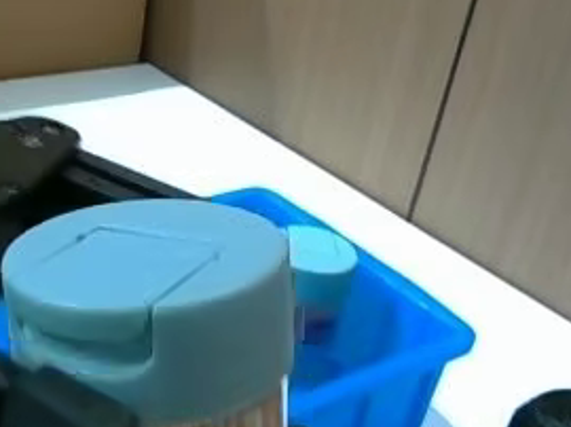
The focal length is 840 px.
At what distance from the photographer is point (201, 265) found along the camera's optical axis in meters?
0.13

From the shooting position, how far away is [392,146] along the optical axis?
0.70 m

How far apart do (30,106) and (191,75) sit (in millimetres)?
181

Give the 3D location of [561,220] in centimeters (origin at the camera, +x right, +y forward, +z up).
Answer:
(18.6, 61.3, -0.5)

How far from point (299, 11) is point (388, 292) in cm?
35.3

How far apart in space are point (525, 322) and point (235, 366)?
0.52 meters

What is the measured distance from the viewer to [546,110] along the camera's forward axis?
23.77 inches

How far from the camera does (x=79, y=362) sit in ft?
0.39

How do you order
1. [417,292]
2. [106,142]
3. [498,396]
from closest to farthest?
[417,292] < [498,396] < [106,142]

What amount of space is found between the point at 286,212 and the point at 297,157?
0.26 meters

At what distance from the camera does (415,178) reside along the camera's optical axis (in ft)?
2.27

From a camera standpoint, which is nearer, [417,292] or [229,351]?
[229,351]

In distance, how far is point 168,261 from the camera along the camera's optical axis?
128 millimetres

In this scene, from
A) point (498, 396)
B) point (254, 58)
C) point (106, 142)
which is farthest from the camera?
point (254, 58)

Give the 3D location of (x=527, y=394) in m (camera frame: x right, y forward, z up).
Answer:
(0.144, 0.538, -0.110)

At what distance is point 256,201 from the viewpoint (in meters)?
0.53

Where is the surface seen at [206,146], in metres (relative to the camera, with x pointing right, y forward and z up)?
(-0.073, 0.758, 0.061)

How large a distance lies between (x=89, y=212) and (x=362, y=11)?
58.5 cm

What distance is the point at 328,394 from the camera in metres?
0.38

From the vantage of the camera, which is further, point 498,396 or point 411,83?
point 411,83

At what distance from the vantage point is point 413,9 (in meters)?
0.66

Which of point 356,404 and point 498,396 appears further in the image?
point 498,396

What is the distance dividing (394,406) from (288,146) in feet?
1.27
